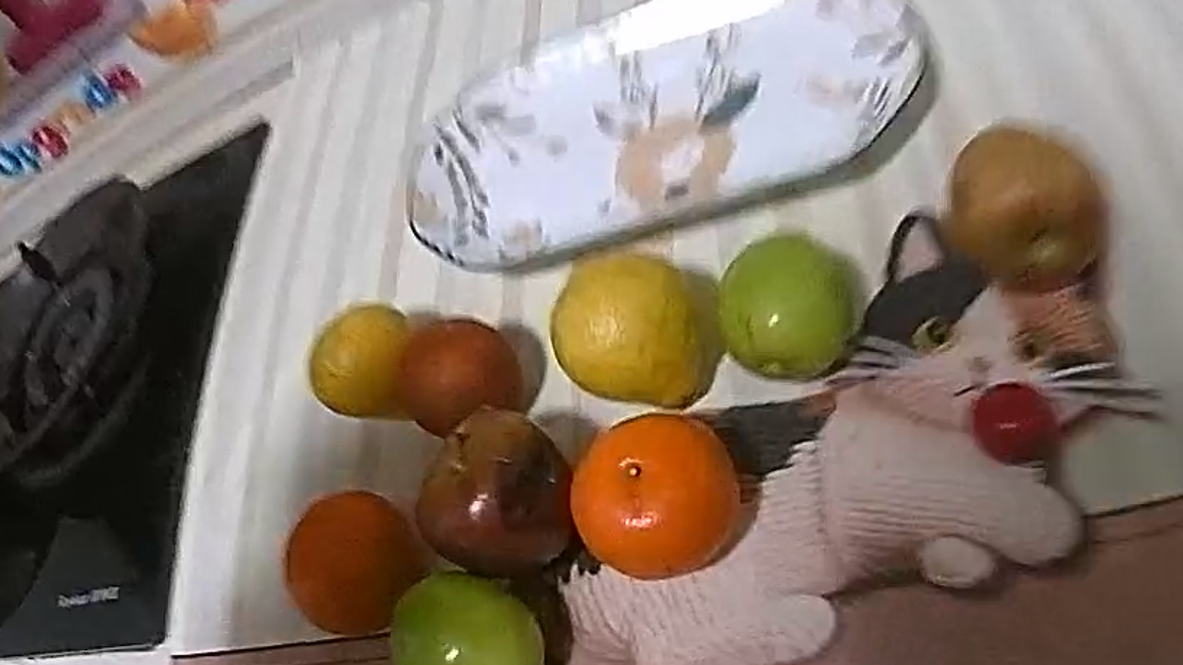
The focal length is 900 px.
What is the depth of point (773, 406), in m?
0.371
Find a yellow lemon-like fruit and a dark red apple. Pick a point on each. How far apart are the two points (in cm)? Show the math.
Yellow lemon-like fruit: at (632, 325), depth ≈ 34.5 cm
Dark red apple: at (490, 486), depth ≈ 33.2 cm
Gap across the image ≈ 8.1 cm
Depth gap = 34.5 - 33.2 = 1.3 cm
Distance = sqrt(gap across the image^2 + depth gap^2) = sqrt(8.1^2 + 1.3^2) = 8.2 cm
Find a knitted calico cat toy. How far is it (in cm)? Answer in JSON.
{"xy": [889, 493], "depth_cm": 33.9}
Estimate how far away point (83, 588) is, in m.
0.472
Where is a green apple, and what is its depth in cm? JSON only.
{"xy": [464, 641], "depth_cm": 32.2}
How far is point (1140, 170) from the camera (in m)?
0.358
